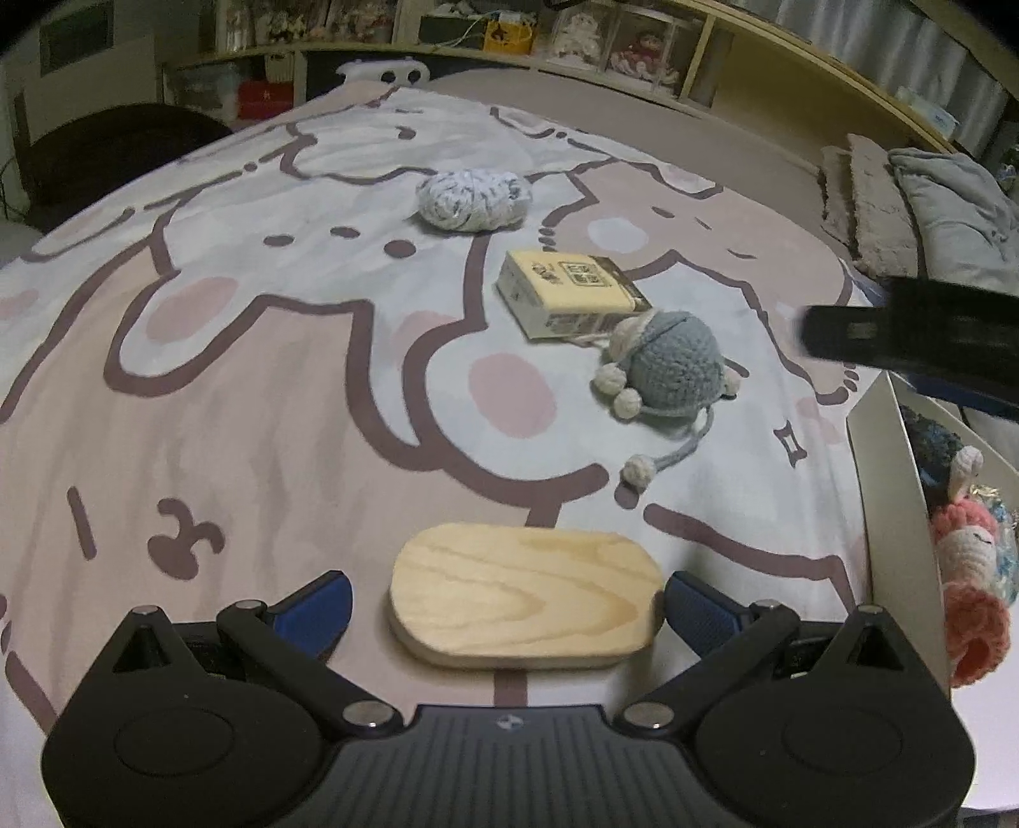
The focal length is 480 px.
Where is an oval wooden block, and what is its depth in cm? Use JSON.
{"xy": [523, 596], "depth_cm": 12.9}
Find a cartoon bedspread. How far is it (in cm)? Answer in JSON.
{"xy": [255, 383], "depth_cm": 17.7}
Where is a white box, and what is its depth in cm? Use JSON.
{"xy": [892, 510], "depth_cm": 18.6}
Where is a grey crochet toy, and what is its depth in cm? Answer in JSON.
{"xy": [666, 360], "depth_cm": 20.1}
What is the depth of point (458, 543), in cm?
13.6
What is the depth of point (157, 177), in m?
0.262
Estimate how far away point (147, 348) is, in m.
0.172
